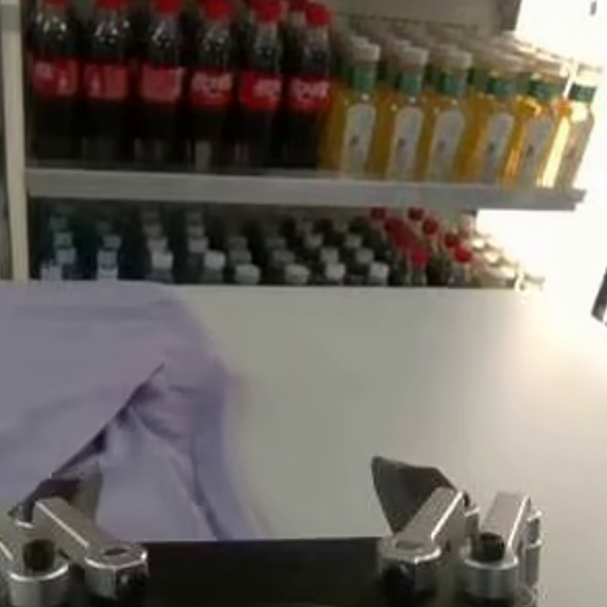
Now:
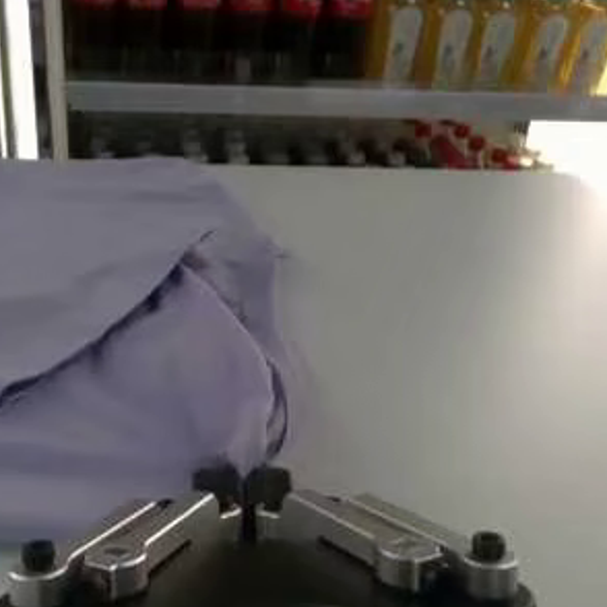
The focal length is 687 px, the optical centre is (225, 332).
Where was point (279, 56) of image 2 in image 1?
[238, 147]
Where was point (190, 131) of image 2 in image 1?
[150, 213]
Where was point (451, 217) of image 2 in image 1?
[407, 340]
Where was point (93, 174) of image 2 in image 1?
[54, 296]
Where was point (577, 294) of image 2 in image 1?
[533, 429]
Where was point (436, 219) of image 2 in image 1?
[393, 343]
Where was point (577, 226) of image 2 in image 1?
[530, 347]
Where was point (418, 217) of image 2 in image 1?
[375, 341]
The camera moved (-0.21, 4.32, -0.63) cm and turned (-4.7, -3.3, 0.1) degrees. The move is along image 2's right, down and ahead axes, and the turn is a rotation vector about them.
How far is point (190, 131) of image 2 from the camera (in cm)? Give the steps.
In image 1: (150, 213)
Lens distortion: small
Corrected for the turn = (150, 213) rotated by (4.7, 3.3, -0.1) degrees = (189, 155)
Parallax in y = 155 − 131 = 24 px
Pixels from centre = 155 − 332 = -177 px
Depth = (focal length × move down − pixels from centre × move ahead) ÷ parallax = (687 × 4.32 − (-177) × (-0.63)) ÷ 24 = (2967.84 − 111.51) ÷ 24 = 2856.33 ÷ 24 = 119.0 cm
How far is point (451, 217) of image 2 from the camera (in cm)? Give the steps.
In image 1: (407, 340)
Lens distortion: small
Corrected for the turn = (407, 340) rotated by (4.7, 3.3, -0.1) degrees = (451, 283)
Parallax in y = 283 − 217 = 66 px
Pixels from centre = 283 − 332 = -49 px
Depth = (focal length × move down − pixels from centre × move ahead) ÷ parallax = (687 × 4.32 − (-49) × (-0.63)) ÷ 66 = (2967.84 − 30.87) ÷ 66 = 2936.97 ÷ 66 = 44.5 cm
